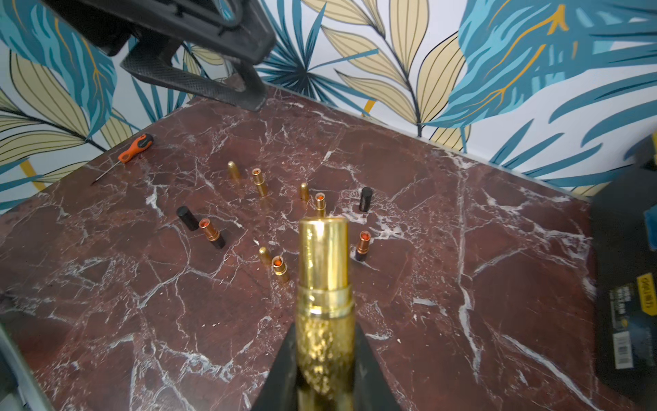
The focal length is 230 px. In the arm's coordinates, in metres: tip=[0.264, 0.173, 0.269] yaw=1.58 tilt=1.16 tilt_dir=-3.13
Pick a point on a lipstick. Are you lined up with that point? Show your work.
Lipstick: pixel (325, 278)
Spot straight below the gripper: (324, 334)
Error right in the picture ≈ 0.000 m
Error up in the picture ≈ 0.006 m
Picture right, in the arm's axes = (cos(yaw), sin(yaw)) = (cos(1.58), sin(1.58)) = (-0.009, 1.000)
Picture up, in the arm's axes = (-sin(yaw), cos(yaw)) = (-1.000, -0.009)
Move = error right × picture right + error up × picture up = 0.000 × (-0.009, 1.000) + 0.006 × (-1.000, -0.009) = (-0.006, 0.000) m
New position = tip + move = (0.264, 0.173) + (-0.006, 0.000) = (0.258, 0.173) m
Length of the move = √((-0.006)² + 0.000²) = 0.006 m
Lined up (within 0.02 m)? 0.006 < 0.02, so yes
